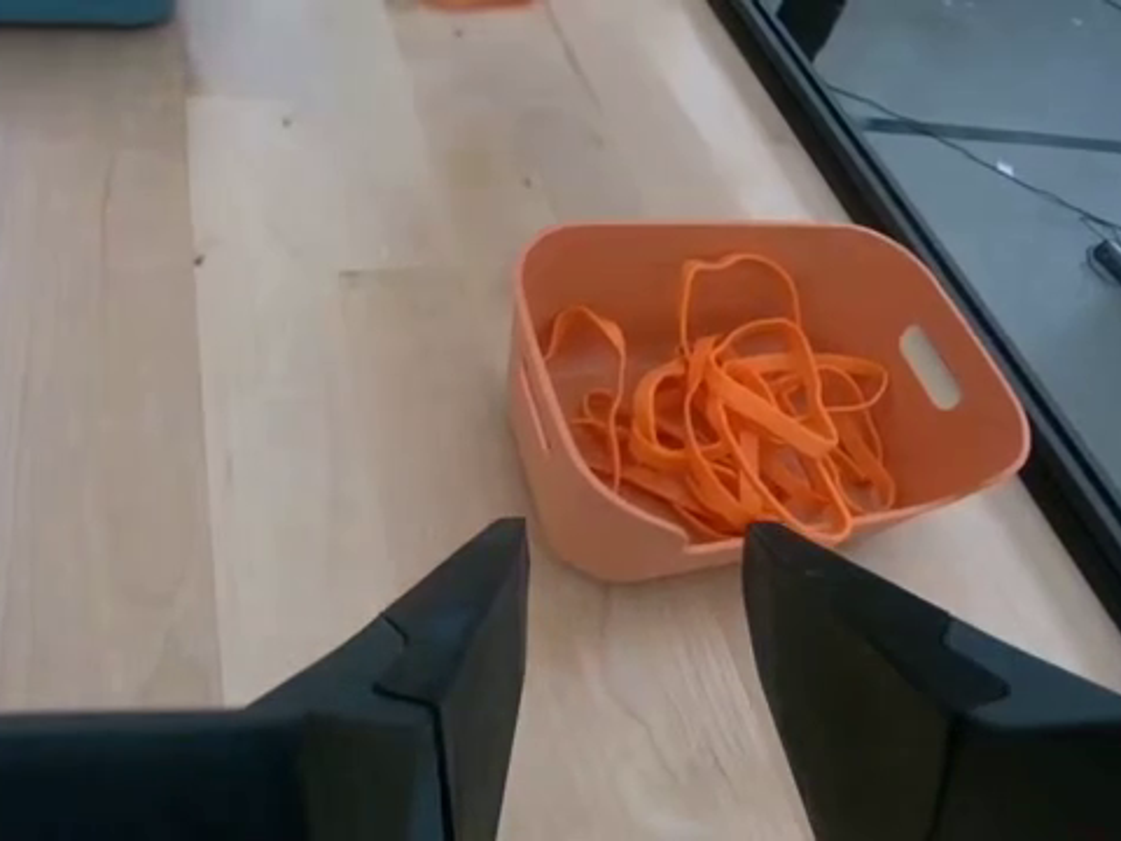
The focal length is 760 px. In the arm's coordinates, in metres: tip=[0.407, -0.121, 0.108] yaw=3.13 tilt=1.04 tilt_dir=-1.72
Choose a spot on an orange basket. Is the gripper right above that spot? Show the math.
Orange basket: pixel (881, 316)
Going straight down, the gripper lands at: (503, 754)
Gap right in the picture ~ 0.124 m
Gap up in the picture ~ 0.149 m
Picture right, in the arm's axes = (cos(yaw), sin(yaw)) = (cos(3.13), sin(3.13)) = (-1.000, 0.012)
Picture up, in the arm's axes = (-sin(yaw), cos(yaw)) = (-0.012, -1.000)
Move = gap right * picture right + gap up * picture up = 0.124 * (-1.000, 0.012) + 0.149 * (-0.012, -1.000) = (-0.126, -0.148) m
Target = tip + move = (0.407, -0.121) + (-0.126, -0.148) = (0.281, -0.269) m
Length of the move = sqrt((-0.126)**2 + (-0.148)**2) = 0.194 m
Lined up (within 0.02 m)? 0.194 >= 0.02, so no
